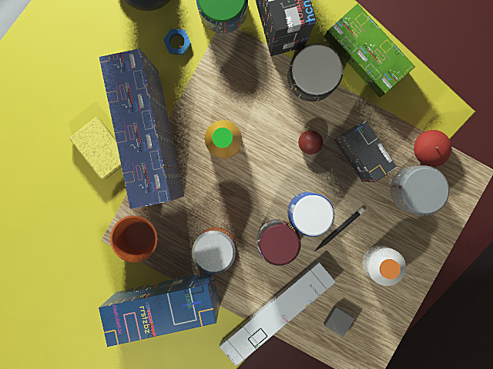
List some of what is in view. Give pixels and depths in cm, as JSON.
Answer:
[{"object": "cup", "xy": [133, 238], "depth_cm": 167.8}, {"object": "can", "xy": [214, 250], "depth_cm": 156.1}]

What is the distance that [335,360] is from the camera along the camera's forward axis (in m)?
1.684

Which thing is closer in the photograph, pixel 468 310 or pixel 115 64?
pixel 115 64

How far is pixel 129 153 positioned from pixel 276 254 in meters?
0.295

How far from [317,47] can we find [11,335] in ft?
2.227

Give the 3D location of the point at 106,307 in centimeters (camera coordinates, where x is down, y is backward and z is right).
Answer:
(17.7, -147.9, -20.0)

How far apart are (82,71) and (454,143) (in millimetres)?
1120

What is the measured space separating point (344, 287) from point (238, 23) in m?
0.458

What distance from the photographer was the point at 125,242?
1.662 m

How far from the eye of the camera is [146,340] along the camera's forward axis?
66.31 inches

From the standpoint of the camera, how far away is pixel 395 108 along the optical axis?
1.681 m

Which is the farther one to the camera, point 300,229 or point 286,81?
point 286,81

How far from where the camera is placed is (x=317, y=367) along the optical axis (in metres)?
2.495

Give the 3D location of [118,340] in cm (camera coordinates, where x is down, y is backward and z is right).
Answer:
(22.4, -148.0, -18.3)

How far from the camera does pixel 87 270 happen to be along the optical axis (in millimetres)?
1683

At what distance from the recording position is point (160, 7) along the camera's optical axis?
1671 mm

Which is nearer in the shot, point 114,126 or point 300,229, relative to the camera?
point 114,126

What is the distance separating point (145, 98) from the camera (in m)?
1.381
